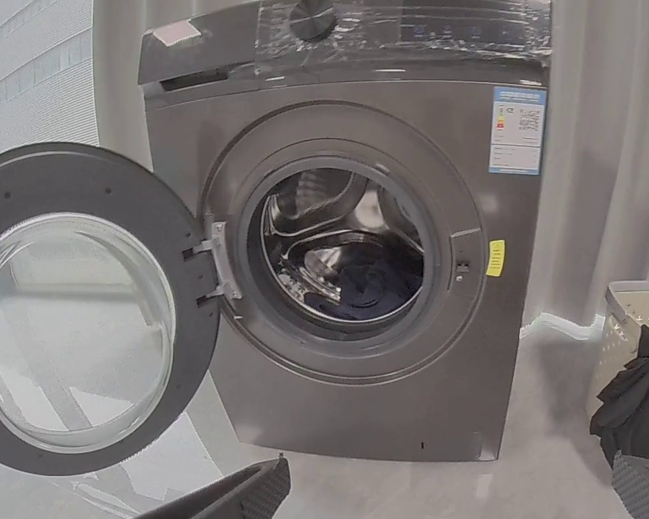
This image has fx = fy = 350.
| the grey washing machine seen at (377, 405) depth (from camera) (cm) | 61.0 |
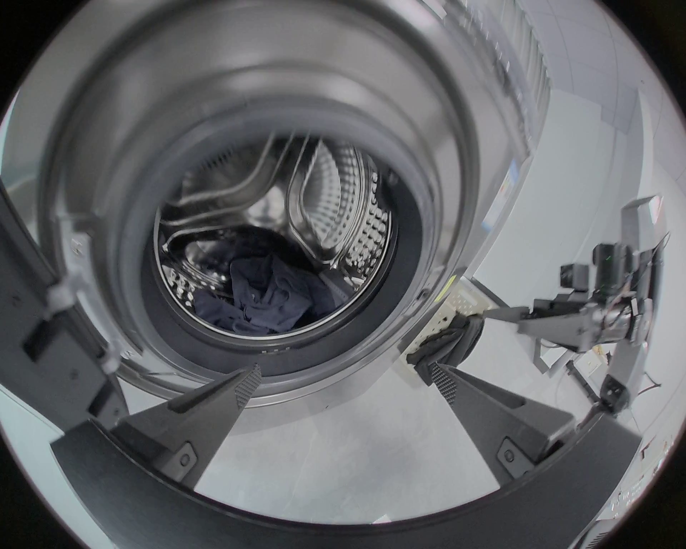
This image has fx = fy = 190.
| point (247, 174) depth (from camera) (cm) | 30.5 |
